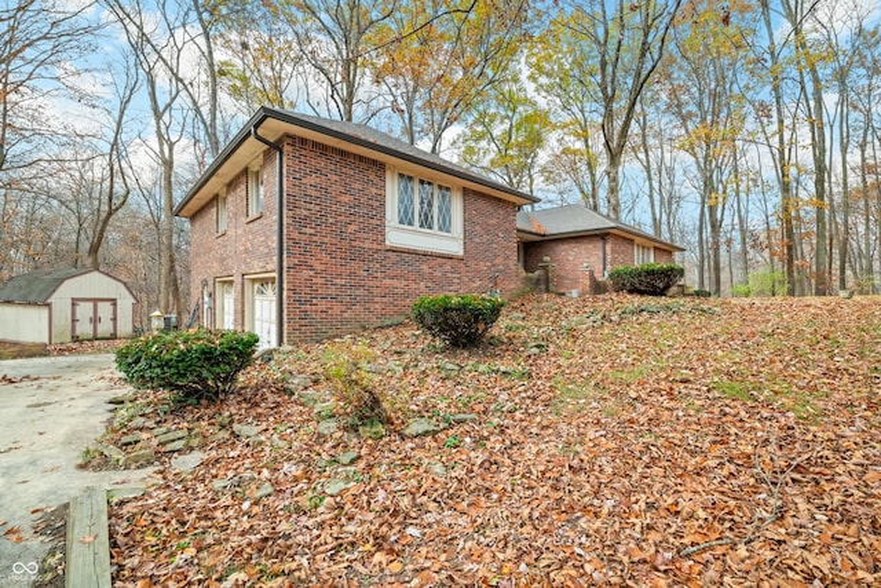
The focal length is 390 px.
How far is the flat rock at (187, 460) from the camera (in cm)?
366.8
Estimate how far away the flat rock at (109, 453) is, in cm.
374.8
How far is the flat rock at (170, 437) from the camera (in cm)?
405.9
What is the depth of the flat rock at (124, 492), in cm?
305.3
